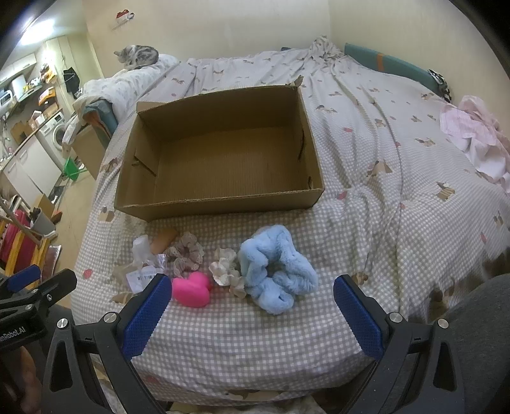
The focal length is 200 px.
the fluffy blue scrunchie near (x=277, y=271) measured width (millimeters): 70
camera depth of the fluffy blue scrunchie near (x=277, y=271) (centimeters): 21
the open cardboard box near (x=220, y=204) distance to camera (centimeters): 24
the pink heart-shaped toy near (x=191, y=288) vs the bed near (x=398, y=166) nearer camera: pink heart-shaped toy
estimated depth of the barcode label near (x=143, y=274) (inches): 9
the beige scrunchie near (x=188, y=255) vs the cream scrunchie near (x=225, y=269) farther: beige scrunchie
